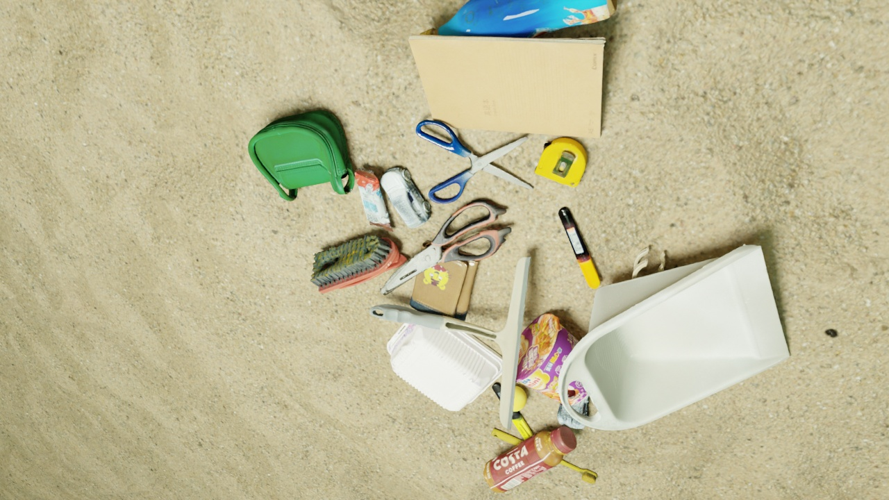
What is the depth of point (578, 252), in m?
0.844
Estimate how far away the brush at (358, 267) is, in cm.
96.0
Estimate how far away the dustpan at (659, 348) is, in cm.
80.3
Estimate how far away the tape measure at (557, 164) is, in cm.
78.7
